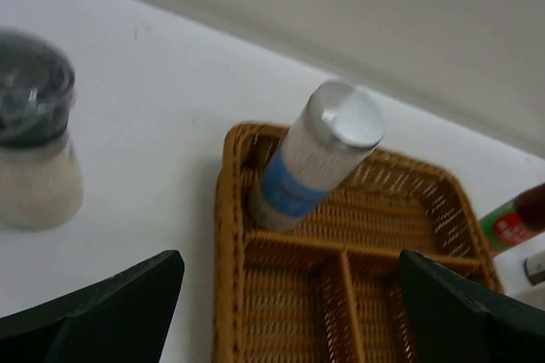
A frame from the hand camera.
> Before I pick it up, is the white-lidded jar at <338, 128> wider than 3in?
No.
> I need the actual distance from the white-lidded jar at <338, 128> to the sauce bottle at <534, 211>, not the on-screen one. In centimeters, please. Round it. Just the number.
30
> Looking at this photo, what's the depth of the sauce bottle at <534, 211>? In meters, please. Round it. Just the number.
0.42
